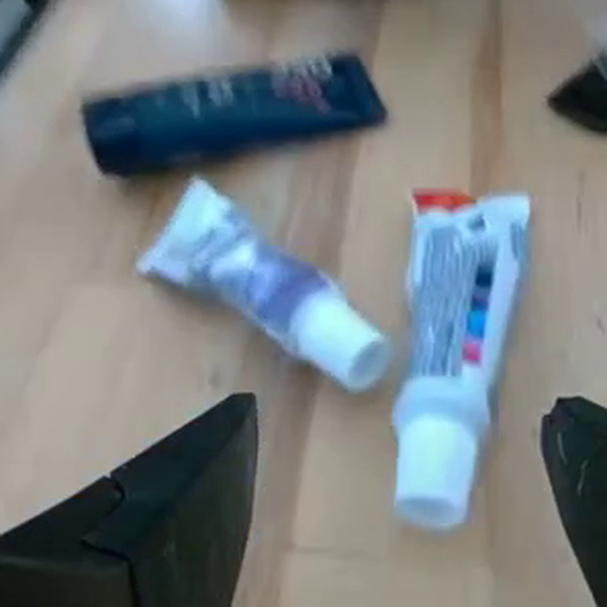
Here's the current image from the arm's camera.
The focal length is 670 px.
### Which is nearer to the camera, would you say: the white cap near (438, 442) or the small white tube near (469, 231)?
the white cap

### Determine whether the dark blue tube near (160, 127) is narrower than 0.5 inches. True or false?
false

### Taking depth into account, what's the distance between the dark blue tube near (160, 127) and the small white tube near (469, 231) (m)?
0.110 metres

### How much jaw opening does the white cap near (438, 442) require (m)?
0.017 metres

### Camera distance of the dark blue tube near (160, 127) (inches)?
8.8 inches

